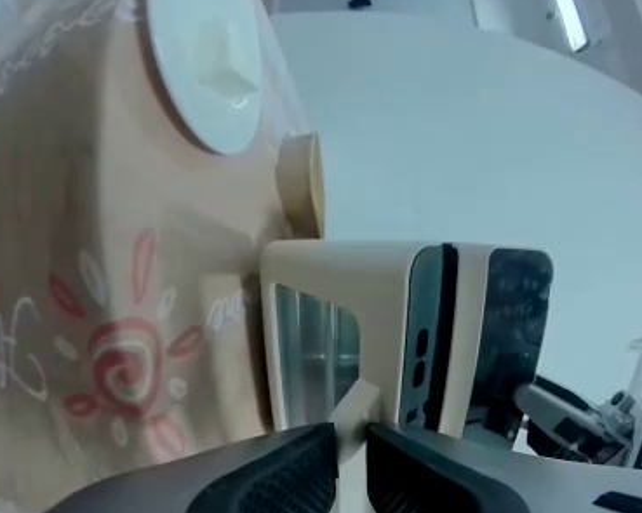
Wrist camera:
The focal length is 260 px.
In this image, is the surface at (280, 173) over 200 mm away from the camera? yes
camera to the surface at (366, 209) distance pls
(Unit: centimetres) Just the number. 65.5
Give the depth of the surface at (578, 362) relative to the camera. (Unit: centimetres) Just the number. 61.8
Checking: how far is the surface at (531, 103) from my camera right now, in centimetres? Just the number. 58.9
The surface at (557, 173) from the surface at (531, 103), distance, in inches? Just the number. 8.6
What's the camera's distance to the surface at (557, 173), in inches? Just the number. 23.4
